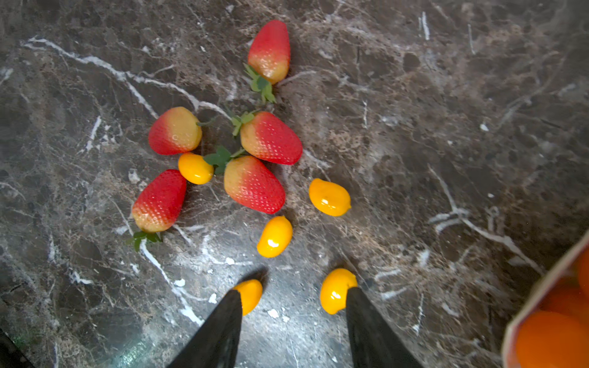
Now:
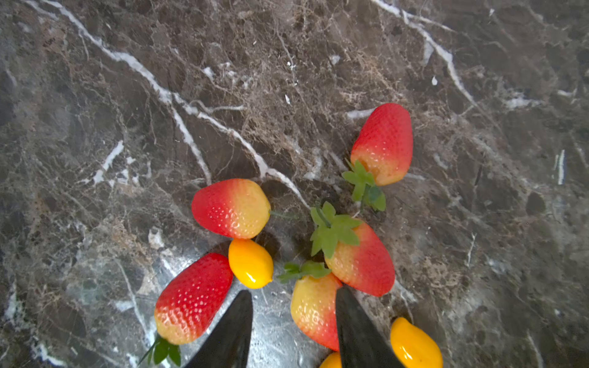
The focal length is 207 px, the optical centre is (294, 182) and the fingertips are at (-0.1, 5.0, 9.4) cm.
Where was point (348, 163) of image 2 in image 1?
[250, 76]
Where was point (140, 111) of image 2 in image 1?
[107, 92]
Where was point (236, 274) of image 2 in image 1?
[185, 175]
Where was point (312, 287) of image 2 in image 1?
[235, 165]
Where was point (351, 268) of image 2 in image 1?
[257, 142]
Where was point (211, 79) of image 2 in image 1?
[149, 53]
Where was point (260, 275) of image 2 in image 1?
[202, 172]
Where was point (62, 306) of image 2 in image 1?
[83, 241]
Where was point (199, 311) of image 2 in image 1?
[162, 202]
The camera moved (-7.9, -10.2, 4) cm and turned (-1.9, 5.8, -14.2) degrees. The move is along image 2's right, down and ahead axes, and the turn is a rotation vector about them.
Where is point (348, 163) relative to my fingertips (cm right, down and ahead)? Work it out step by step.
Same point in image 1: (250, 76)
Lens distortion: small
Without the rotation = (250, 76) rotated by (1.9, -5.8, 14.2) degrees = (256, 54)
Parallax in y = 54 - 163 = -109 px
Pixels from centre = 54 - 182 = -128 px
Depth = (focal length × move down - pixels from centre × move ahead) / parallax = (207 × (-10.2) - (-128) × 4) / (-109) = (-2111.4 - (-512)) / (-109) = -1599.4 / (-109) = 14.7 cm
Right of the camera = (x - centre x) × depth / focal length = (348 - 294) × 14.7 / 207 = 3.8 cm
Down from the camera = (y - centre y) × depth / focal length = (163 - 182) × 14.7 / 207 = -1.3 cm
Offset = (right, down, depth) - fingertips = (3.8, -1.3, 14.7) - (-0.1, 5.0, 9.4) = (3.9, -6.3, 5.3) cm
Is that point where the fingertips would close? no
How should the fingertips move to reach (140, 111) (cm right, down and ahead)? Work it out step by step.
Same point in image 1: (107, 92)
Lens distortion: small
Without the rotation = (107, 92) rotated by (1.9, -5.8, 14.2) degrees = (94, 23)
Parallax in y = 23 - 111 = -88 px
Pixels from centre = 23 - 182 = -159 px
Depth = (focal length × move down - pixels from centre × move ahead) / parallax = (207 × (-10.2) - (-159) × 4) / (-88) = (-2111.4 - (-636)) / (-88) = -1475.4 / (-88) = 16.8 cm
Right of the camera ≈ -12.6 cm
Down from the camera ≈ -5.4 cm
Offset = (right, down, depth) - fingertips = (-12.6, -5.4, 16.8) - (-0.1, 5.0, 9.4) = (-12.5, -10.4, 7.4) cm
Is that point where the fingertips would close? no
